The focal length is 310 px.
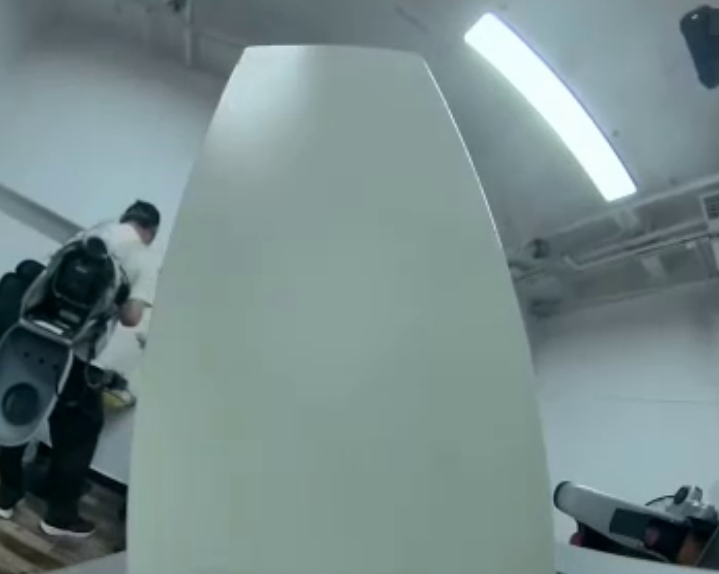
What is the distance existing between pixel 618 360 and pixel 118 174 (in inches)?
157.46

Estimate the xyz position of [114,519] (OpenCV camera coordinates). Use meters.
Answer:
(-1.424, 1.245, 1.142)

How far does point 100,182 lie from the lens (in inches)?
69.86

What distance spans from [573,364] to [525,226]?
129.5cm

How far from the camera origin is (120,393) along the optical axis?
1.208 metres

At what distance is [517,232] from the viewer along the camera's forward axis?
2.711 meters

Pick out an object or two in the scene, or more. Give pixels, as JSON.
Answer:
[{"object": "slab", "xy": [331, 426]}]

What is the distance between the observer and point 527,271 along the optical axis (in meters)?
2.789

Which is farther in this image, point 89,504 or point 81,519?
point 89,504

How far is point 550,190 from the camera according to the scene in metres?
2.285

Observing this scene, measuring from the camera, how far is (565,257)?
2429 mm

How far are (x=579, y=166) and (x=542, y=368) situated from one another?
71.17 inches

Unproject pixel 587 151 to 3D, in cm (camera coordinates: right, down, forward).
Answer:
(118.1, -77.0, 147.7)

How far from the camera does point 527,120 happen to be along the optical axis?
199.4cm

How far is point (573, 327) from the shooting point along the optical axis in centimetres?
274.1

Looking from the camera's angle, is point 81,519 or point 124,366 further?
point 124,366

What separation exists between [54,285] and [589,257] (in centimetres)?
339.0

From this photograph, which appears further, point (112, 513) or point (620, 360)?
point (620, 360)
